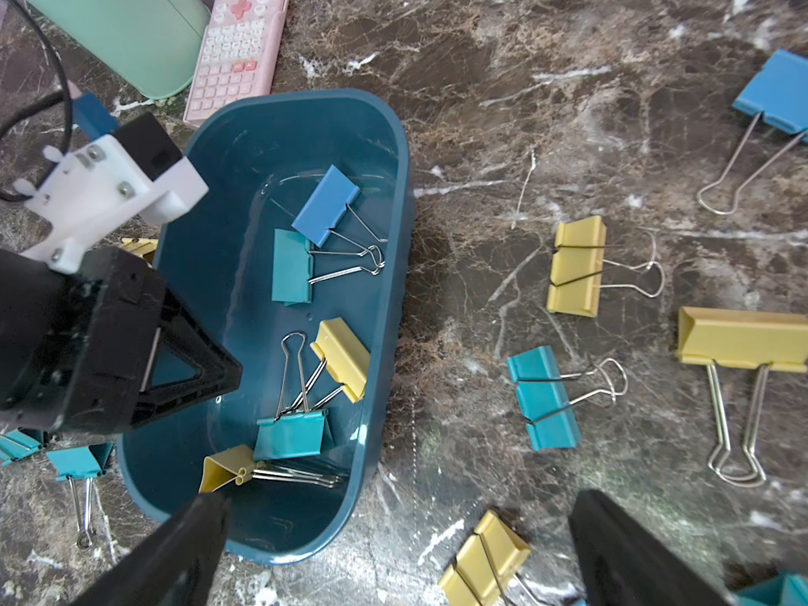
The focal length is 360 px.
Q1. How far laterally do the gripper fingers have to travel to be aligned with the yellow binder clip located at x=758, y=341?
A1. right by 17.7 cm

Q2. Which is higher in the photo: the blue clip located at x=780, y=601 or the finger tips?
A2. the finger tips

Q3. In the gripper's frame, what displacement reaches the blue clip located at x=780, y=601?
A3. right by 17.1 cm, down by 9.2 cm, forward by 2.8 cm

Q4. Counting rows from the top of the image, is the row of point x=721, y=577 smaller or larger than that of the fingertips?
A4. larger

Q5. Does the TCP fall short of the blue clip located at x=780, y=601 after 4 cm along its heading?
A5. no

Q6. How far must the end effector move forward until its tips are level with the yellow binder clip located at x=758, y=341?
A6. 9.0 cm

